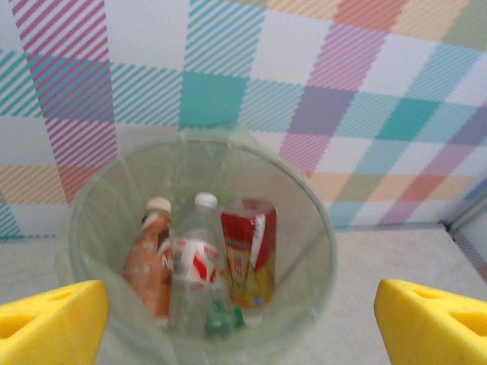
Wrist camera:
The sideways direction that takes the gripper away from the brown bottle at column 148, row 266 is right.
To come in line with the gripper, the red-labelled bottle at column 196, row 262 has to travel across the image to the right.
